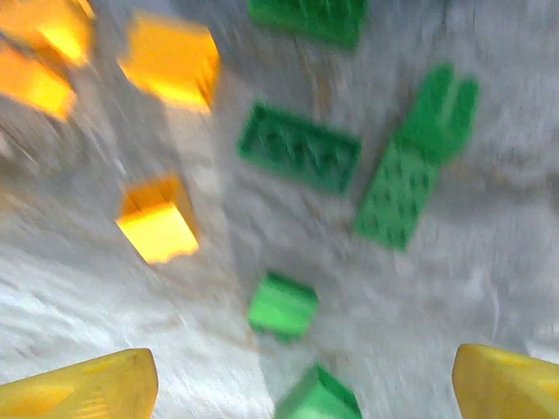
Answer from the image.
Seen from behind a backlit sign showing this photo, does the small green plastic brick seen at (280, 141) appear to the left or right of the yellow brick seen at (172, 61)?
left
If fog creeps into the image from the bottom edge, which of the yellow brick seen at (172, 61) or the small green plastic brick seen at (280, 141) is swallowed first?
the small green plastic brick
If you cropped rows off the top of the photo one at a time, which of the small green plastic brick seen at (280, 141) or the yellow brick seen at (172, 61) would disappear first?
the yellow brick
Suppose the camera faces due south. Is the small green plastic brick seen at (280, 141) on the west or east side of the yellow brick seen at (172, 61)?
west
